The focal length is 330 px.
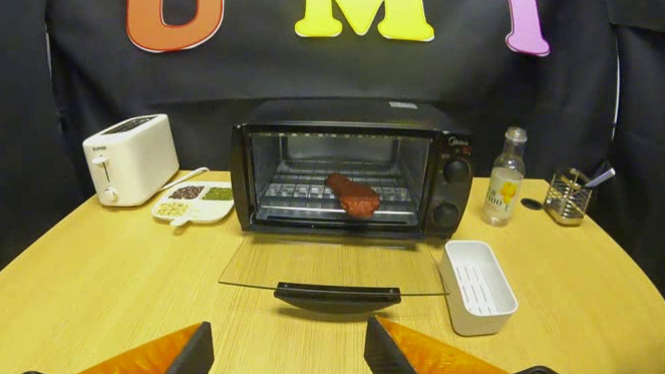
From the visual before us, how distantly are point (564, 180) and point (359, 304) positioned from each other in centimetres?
48.1

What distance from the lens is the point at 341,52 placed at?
0.69 m

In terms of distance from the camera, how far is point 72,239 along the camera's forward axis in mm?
398

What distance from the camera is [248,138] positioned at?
1.315 feet

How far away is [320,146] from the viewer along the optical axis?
2.096 feet

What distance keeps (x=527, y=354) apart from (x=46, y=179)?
39.52 inches

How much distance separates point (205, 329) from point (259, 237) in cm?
34.5

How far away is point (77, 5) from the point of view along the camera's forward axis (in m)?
0.48

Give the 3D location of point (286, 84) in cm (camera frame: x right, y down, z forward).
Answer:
(-10.2, -27.0, 70.2)

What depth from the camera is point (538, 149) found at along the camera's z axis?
77.8cm

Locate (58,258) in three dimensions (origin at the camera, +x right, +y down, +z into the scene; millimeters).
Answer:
(-417, 126, 348)

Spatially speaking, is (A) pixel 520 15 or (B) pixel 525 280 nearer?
(B) pixel 525 280

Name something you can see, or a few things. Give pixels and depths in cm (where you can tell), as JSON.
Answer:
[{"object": "white toaster", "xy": [131, 158], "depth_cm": 47.8}, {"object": "black electric oven", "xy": [352, 167], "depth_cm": 61.6}, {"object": "white tray", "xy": [478, 288], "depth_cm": 36.1}, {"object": "clear glass holder", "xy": [569, 196]}, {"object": "clear glass door", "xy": [330, 267]}, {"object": "clear bottle", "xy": [504, 179]}]

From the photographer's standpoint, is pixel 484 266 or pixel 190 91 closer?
pixel 484 266

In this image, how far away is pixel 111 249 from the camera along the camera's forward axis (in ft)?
1.29

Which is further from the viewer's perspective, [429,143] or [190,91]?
[190,91]

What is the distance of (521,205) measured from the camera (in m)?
0.58

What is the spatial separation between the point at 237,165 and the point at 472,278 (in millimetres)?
358
